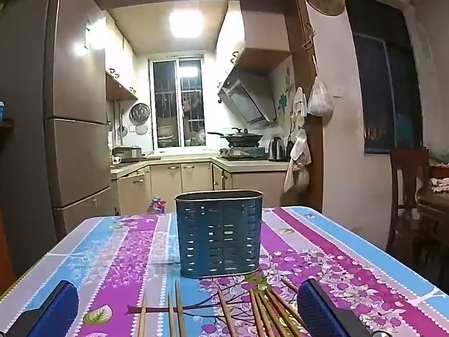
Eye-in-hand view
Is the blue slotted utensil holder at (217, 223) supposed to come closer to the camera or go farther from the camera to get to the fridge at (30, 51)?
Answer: farther
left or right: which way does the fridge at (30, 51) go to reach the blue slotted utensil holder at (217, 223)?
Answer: right
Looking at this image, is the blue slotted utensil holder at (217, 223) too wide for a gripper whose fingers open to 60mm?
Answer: yes
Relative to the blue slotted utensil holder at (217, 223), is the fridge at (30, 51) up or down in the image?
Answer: up
